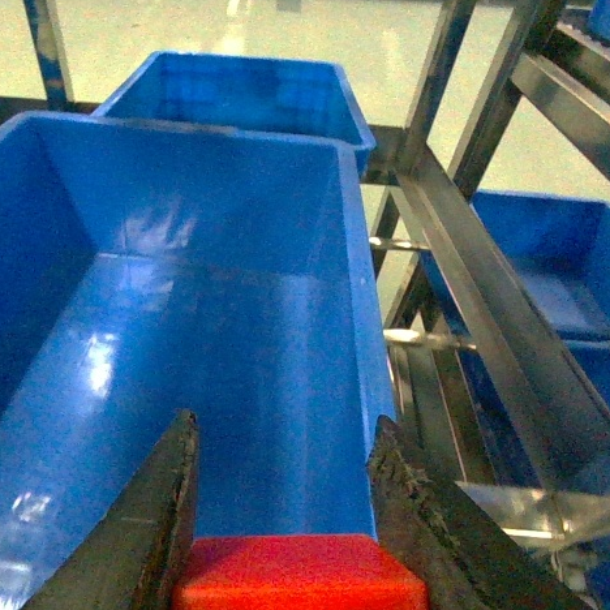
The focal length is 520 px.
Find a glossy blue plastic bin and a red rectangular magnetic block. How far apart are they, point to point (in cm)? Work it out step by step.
Glossy blue plastic bin: pixel (133, 327), depth ≈ 55.9 cm
Red rectangular magnetic block: pixel (296, 575), depth ≈ 6.9 cm
Gap across the image ≈ 11.7 cm
Depth gap = 55.9 - 6.9 = 49.0 cm
Distance = √(gap across the image² + depth gap²) = √(11.7² + 49.0²) = 50.4 cm
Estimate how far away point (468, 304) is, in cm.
65.4
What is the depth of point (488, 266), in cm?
65.8
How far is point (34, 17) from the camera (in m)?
0.817
